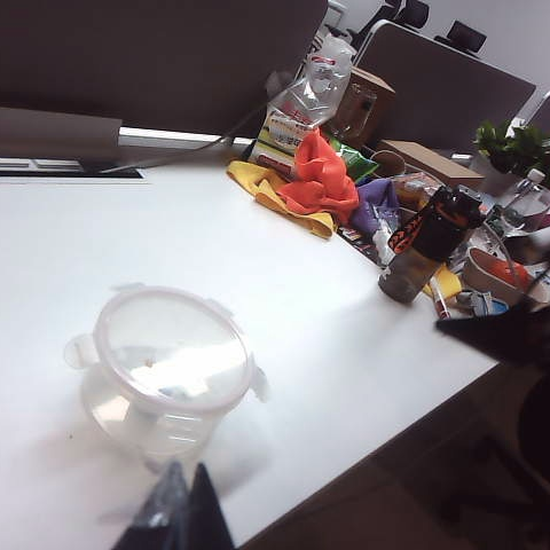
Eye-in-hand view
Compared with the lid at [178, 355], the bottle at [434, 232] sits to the right in the photo.
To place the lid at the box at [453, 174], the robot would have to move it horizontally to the right in the image.
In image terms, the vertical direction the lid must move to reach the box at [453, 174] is up.
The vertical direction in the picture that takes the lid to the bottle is up.
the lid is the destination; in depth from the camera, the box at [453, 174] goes closer
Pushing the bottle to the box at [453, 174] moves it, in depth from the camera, farther
